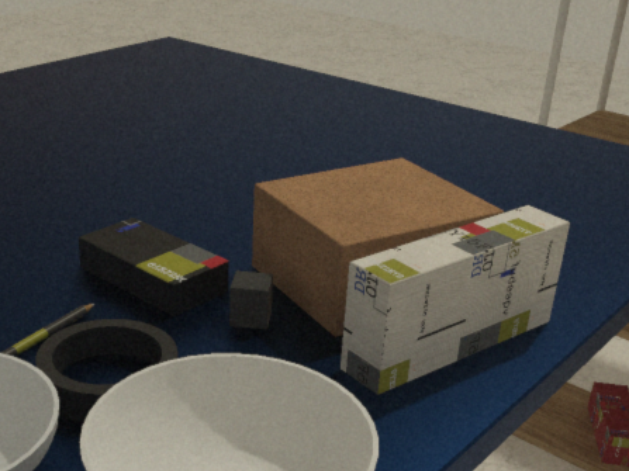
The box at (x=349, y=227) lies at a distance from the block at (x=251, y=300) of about 9.4 cm.
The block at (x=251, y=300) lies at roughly 69.8 cm from the camera.
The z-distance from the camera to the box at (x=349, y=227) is 70.2 cm.
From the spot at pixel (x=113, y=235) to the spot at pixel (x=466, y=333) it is 31.3 cm.
